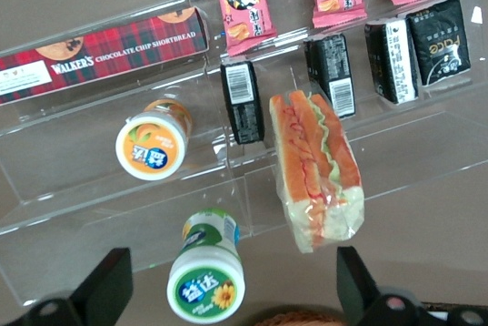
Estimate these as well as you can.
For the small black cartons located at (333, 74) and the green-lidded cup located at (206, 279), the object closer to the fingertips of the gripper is the green-lidded cup.
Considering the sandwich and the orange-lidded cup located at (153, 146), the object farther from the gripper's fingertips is the orange-lidded cup.
